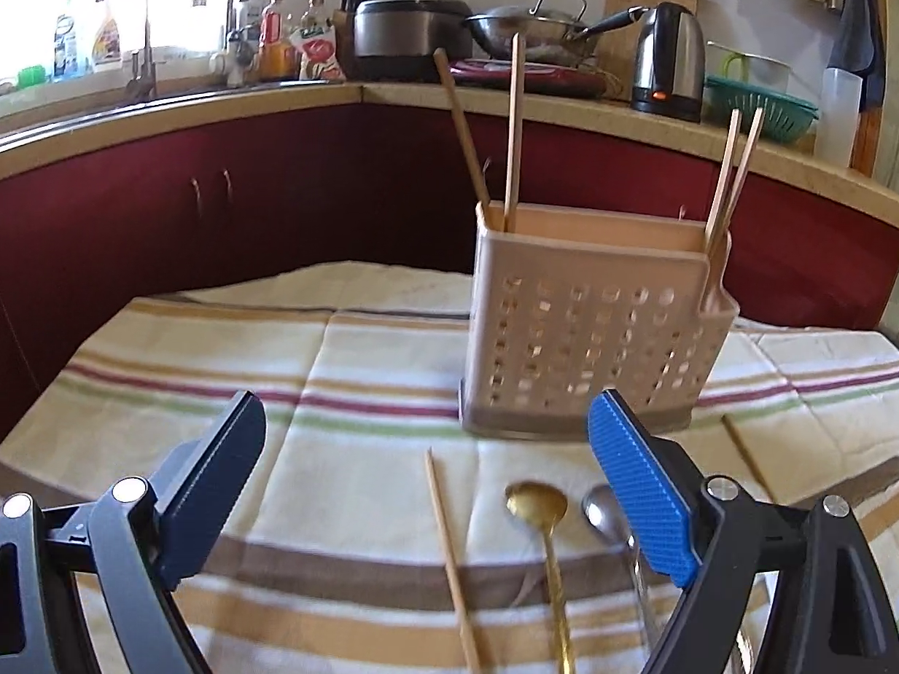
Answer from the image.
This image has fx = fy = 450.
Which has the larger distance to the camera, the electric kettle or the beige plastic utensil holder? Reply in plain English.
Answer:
The electric kettle is the more distant one.
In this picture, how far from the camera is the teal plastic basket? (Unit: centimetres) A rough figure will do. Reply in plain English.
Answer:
Roughly 64 cm.
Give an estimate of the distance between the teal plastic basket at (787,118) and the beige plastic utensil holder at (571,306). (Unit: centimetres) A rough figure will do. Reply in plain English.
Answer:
My estimate is 83 cm.
